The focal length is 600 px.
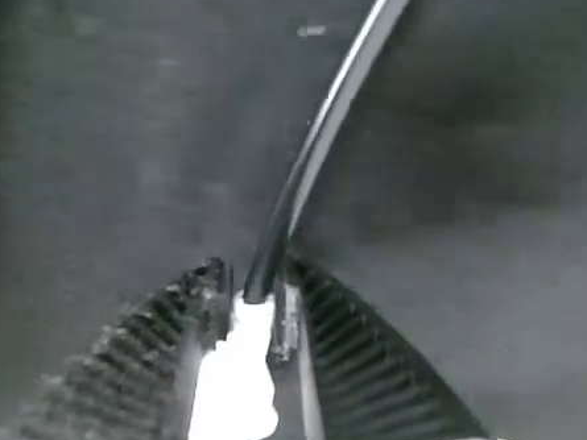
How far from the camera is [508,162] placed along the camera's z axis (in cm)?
11.9

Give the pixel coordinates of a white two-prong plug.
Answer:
[234,384]

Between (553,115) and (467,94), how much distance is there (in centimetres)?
1.7

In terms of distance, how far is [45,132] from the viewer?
0.109 m

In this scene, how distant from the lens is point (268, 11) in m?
0.096

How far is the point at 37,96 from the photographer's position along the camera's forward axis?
104 mm

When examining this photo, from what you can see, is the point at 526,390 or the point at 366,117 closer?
the point at 366,117

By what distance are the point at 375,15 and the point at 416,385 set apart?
0.059m

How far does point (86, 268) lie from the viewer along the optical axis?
0.134m

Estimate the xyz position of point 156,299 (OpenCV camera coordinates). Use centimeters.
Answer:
(-2.6, 1.5, 11.2)

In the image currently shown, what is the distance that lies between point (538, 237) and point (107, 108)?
0.094 metres

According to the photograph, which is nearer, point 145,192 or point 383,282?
point 145,192

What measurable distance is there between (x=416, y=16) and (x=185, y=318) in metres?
0.066

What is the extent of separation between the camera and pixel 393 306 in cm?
14.7

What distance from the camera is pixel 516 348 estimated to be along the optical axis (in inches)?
6.29

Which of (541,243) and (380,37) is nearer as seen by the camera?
(380,37)

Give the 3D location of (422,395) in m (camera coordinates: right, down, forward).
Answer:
(0.020, 0.027, 0.094)

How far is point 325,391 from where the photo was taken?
95 mm
